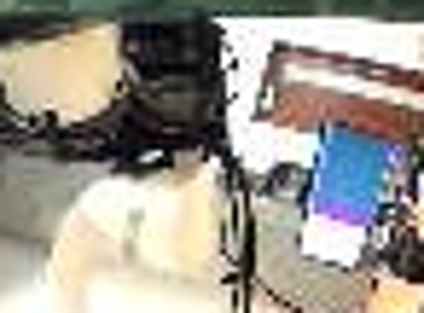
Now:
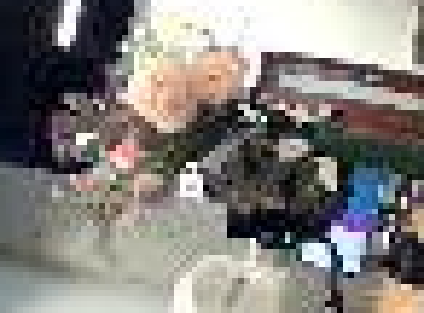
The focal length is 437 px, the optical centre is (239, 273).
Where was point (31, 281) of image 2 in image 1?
[27, 259]
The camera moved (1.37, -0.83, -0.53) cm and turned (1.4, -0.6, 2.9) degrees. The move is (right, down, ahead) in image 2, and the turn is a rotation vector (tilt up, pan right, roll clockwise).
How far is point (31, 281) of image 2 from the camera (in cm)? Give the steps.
Match in image 1: (27, 259)
Lens distortion: too large to triangulate
Depth by eye ≈ 293.9 cm
